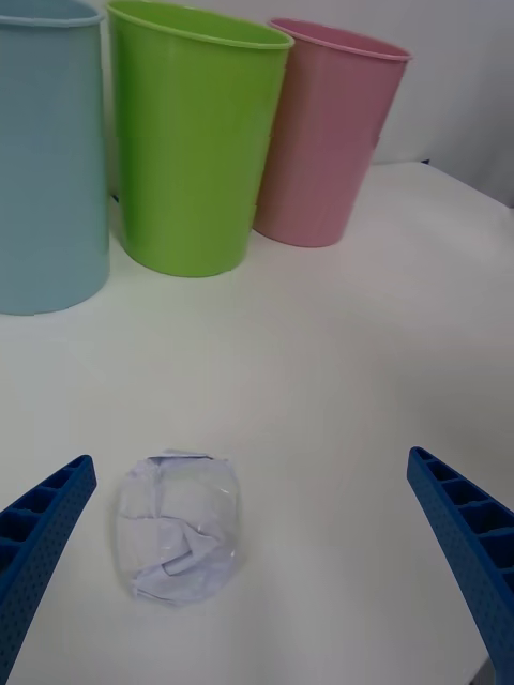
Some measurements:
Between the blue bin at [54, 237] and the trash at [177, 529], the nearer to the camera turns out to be the trash.
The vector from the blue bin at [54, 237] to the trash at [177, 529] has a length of 26 cm.
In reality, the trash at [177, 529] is 7 cm wide.
